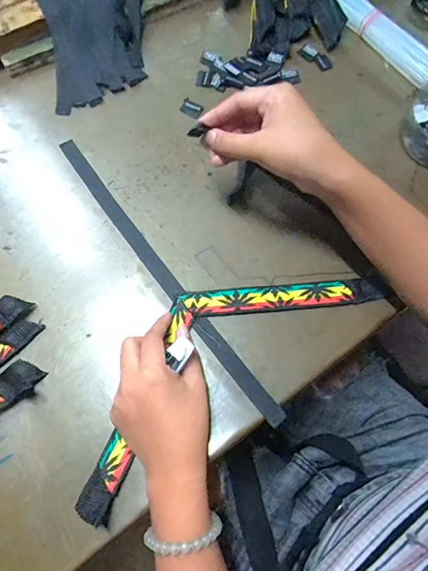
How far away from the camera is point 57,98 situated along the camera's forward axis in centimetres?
48.0

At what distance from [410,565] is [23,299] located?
370 mm

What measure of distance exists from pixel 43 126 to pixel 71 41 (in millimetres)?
107

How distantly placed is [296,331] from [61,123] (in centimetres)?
35.5

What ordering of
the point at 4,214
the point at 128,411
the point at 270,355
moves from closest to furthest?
the point at 128,411 < the point at 270,355 < the point at 4,214

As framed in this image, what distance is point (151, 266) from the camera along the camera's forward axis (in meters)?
0.410

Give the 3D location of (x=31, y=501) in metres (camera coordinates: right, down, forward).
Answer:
(-0.152, 0.181, 0.337)

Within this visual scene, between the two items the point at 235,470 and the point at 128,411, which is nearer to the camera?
the point at 128,411

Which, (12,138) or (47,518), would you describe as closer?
(47,518)

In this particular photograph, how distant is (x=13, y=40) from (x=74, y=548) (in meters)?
0.541

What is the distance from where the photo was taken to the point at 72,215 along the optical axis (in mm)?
431

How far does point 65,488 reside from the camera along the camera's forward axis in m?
0.341

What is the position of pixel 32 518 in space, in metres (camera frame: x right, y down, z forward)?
(-0.150, 0.192, 0.333)

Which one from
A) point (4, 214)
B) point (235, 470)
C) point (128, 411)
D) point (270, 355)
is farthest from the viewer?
point (235, 470)

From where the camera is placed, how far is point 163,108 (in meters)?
0.484

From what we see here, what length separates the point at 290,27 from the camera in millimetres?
521

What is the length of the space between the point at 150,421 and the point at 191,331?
100 mm

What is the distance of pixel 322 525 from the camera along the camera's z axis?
409 mm

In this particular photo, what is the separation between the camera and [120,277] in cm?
40.6

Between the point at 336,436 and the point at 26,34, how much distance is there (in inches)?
23.70

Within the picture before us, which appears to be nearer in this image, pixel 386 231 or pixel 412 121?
pixel 386 231

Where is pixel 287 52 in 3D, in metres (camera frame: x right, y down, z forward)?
(0.093, -0.294, 0.508)

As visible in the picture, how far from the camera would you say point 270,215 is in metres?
0.433
